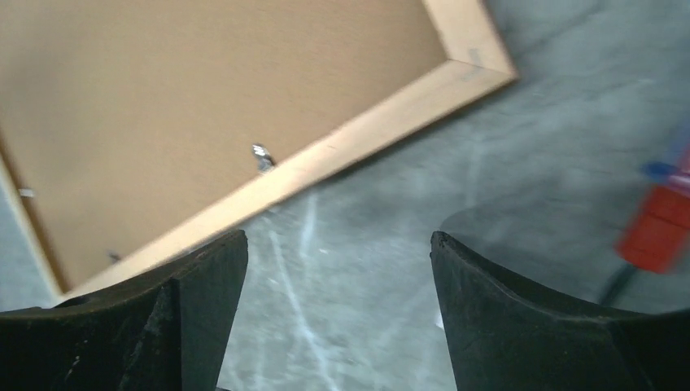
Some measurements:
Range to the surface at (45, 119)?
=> Approx. 29.8 cm
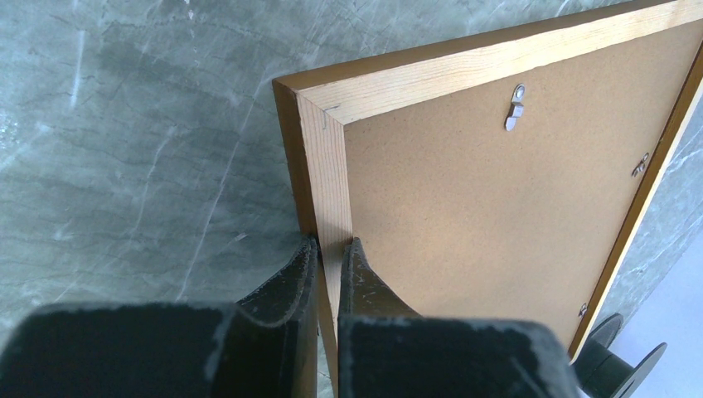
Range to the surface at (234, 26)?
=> Approx. 10.8 cm
